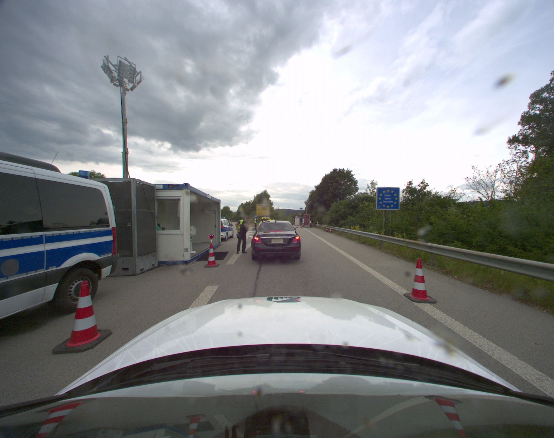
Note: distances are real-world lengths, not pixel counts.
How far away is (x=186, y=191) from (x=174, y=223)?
5.25 meters

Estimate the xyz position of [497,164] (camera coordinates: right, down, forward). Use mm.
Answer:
(9623, -2315, 9206)

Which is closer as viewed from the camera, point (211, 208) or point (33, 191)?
point (33, 191)

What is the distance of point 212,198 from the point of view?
36.5ft

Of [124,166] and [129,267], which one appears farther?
[124,166]

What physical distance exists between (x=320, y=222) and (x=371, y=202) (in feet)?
73.3

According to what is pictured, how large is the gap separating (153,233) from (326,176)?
3892cm

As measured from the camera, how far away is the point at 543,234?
6025 mm

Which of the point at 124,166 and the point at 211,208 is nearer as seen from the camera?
the point at 124,166

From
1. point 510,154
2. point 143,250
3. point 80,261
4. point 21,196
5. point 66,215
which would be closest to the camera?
point 66,215

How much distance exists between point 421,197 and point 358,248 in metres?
10.2

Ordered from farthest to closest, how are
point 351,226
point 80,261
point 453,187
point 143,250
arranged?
point 351,226 → point 453,187 → point 143,250 → point 80,261

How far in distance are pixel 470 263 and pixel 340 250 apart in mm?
4835

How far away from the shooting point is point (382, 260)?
7.57 meters

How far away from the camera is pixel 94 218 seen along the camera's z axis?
3927 mm

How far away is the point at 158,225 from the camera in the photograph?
24.1 feet

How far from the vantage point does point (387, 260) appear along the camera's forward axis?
754cm

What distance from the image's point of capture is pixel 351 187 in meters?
41.7

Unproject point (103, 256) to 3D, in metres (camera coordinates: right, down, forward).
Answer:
(-3.44, 0.74, 4.03)

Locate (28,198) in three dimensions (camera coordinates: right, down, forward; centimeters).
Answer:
(-473, -35, 388)

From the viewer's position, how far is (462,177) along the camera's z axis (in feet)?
36.2

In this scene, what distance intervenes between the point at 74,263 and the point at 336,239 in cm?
1478

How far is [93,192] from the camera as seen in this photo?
403 cm
